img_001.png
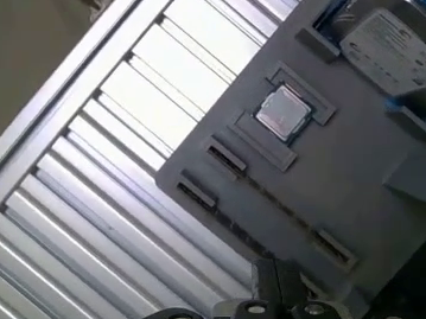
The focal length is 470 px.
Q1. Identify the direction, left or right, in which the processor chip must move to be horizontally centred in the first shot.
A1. Left

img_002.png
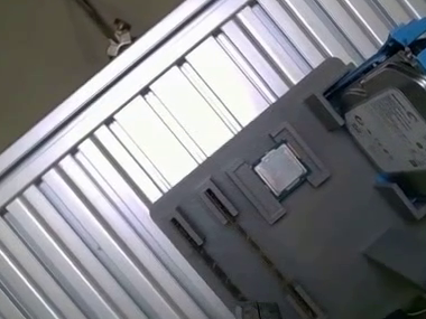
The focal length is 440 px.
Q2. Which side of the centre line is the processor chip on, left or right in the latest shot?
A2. Right

